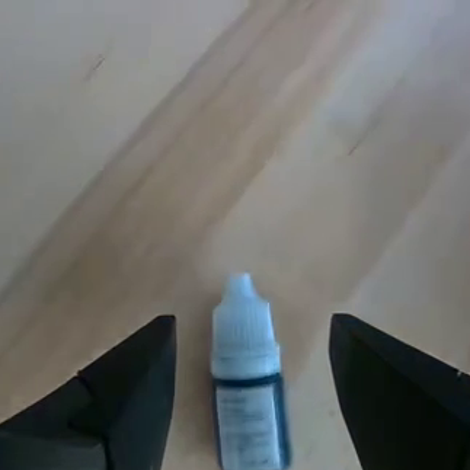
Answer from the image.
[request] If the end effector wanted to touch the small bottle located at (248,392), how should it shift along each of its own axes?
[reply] 0.4cm left, 1.2cm down and 0.4cm back in the gripper frame.
